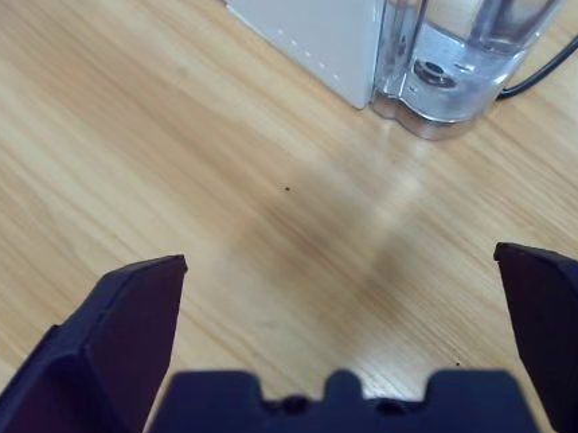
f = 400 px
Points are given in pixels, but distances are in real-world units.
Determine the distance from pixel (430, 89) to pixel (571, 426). approx. 7.9 inches
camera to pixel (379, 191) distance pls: approx. 10.6 inches
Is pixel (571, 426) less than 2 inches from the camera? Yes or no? no
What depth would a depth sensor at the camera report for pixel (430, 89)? approx. 9.2 inches
